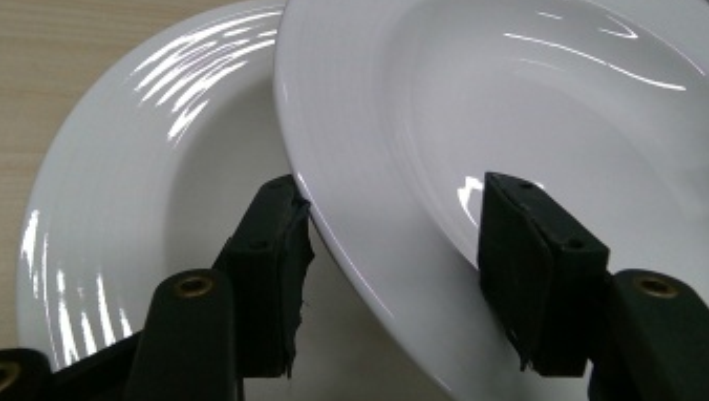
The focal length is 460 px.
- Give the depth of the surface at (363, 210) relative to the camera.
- 9.4 cm
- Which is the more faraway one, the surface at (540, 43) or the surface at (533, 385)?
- the surface at (540, 43)
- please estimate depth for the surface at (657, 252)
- 16.3 cm
